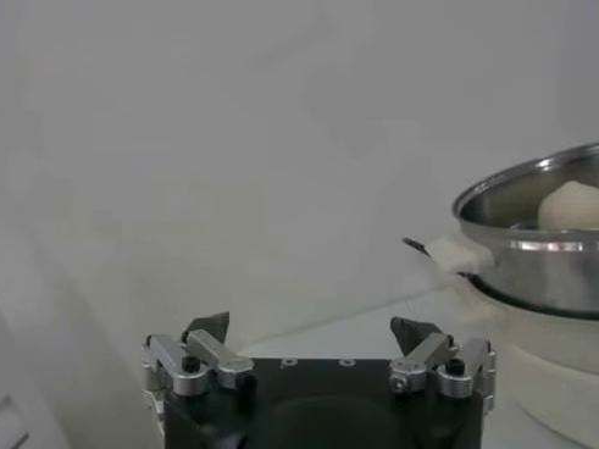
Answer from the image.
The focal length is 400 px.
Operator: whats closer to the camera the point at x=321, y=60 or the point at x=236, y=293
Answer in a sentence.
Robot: Between the point at x=321, y=60 and the point at x=236, y=293, the one more in the foreground is the point at x=321, y=60.
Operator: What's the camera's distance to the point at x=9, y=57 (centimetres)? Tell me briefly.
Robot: The camera depth at the point at x=9, y=57 is 61.3cm.
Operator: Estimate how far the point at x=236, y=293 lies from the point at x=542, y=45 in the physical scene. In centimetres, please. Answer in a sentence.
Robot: The point at x=236, y=293 lies at a distance from the point at x=542, y=45 of about 65.2cm.
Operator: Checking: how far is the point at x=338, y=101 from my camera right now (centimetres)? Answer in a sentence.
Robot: By my estimate, the point at x=338, y=101 is 65.2cm from the camera.
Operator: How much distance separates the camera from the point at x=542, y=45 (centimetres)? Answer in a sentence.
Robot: The range from the camera to the point at x=542, y=45 is 63.6cm.
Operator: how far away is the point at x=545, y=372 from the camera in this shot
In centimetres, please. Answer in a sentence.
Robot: Along the camera's viewing axis, the point at x=545, y=372 is 38.1cm out.
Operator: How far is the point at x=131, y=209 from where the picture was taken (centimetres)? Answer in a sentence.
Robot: The distance between the lens and the point at x=131, y=209 is 68.8cm.
